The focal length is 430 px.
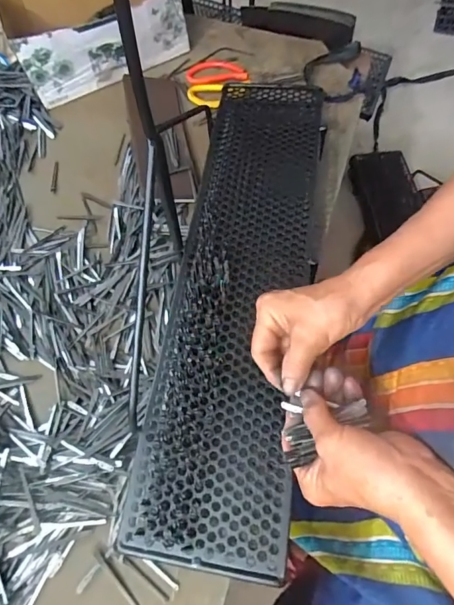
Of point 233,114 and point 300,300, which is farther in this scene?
point 233,114

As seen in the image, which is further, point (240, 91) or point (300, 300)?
point (240, 91)

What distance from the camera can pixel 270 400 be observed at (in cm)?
41.5

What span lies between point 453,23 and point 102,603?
6.046 feet

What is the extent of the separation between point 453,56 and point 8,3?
138.6 cm

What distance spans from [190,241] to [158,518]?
286 millimetres

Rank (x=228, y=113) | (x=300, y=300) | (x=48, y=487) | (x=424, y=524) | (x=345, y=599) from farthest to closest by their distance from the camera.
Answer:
(x=228, y=113) > (x=48, y=487) > (x=345, y=599) > (x=300, y=300) > (x=424, y=524)

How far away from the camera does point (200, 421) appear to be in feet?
1.337

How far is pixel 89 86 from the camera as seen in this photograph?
72.4 centimetres

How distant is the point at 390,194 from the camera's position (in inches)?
48.30

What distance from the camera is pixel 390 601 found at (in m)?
0.371

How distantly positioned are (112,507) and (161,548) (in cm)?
9.5

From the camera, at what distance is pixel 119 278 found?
555 mm

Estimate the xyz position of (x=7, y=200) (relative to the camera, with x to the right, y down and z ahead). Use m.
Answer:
(-0.331, -0.156, 0.626)

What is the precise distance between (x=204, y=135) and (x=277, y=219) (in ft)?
0.837

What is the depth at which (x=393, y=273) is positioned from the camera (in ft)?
1.137

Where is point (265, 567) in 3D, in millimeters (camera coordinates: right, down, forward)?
(30, 215, 359)

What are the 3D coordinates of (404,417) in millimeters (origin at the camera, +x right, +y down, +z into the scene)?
(138, 89, 346)

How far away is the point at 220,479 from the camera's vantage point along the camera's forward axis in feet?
1.272

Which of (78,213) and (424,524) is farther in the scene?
(78,213)

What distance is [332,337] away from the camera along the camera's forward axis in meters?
0.349

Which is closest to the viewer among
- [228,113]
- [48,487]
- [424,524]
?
[424,524]

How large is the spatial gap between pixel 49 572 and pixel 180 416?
19.8 cm
